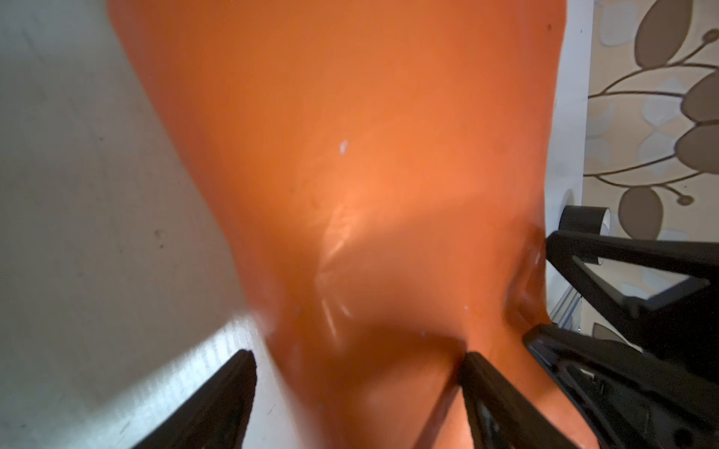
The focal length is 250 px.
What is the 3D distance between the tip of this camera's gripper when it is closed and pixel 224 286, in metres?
0.07

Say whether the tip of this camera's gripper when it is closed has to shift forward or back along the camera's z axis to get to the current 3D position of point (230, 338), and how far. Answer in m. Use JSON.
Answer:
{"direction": "forward", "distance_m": 0.019}

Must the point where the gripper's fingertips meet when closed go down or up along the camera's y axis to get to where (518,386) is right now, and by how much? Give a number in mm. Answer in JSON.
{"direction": "down", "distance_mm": 28}

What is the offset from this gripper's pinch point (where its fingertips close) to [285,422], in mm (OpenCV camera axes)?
(-39, 49, 41)

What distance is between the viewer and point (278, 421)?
0.13 metres

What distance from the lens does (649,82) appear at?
426mm

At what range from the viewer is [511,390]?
71 mm

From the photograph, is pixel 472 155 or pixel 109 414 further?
pixel 109 414

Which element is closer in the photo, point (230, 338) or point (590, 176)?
point (230, 338)

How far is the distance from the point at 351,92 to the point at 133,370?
12.0 centimetres

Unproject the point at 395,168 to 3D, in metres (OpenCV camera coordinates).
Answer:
(0.009, -0.012, 0.059)

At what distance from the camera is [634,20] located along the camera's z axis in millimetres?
421

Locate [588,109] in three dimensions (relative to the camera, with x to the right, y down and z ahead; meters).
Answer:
(0.454, -0.213, 0.490)

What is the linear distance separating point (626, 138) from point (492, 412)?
2.088 feet

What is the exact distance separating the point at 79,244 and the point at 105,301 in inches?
0.78

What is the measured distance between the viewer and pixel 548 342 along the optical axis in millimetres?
123

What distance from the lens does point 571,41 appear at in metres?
0.36

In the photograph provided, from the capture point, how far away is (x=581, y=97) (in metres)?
0.42

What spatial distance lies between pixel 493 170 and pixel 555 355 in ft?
0.36

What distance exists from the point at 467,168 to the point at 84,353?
0.14m

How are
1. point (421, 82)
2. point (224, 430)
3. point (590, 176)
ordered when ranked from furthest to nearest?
point (590, 176) → point (224, 430) → point (421, 82)

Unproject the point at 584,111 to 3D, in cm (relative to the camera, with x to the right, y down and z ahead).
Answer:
(39.9, -18.6, 43.8)

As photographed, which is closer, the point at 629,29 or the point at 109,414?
the point at 109,414

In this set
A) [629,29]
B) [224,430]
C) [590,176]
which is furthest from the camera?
[590,176]

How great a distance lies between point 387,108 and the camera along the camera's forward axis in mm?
52

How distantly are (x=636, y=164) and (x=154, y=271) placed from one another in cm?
70.9

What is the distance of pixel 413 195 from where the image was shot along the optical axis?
6.6 cm
